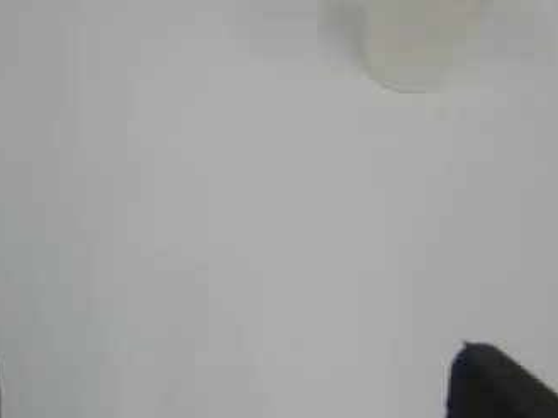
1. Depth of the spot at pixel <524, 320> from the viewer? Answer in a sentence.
The spot at pixel <524, 320> is at a depth of 40.5 cm.
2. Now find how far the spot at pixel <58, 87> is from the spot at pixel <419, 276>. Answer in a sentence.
In the real scene, the spot at pixel <419, 276> and the spot at pixel <58, 87> are separated by 22.3 cm, point to point.
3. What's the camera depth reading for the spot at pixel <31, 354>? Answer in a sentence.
From the viewpoint of this photo, the spot at pixel <31, 354> is 36.3 cm away.
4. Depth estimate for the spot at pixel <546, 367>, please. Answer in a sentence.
In this image, the depth of the spot at pixel <546, 367> is roughly 39.1 cm.
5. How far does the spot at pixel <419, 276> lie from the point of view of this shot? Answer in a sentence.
In camera coordinates, the spot at pixel <419, 276> has a depth of 41.3 cm.
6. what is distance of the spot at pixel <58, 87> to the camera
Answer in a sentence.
The camera sees the spot at pixel <58, 87> at a depth of 46.3 cm.
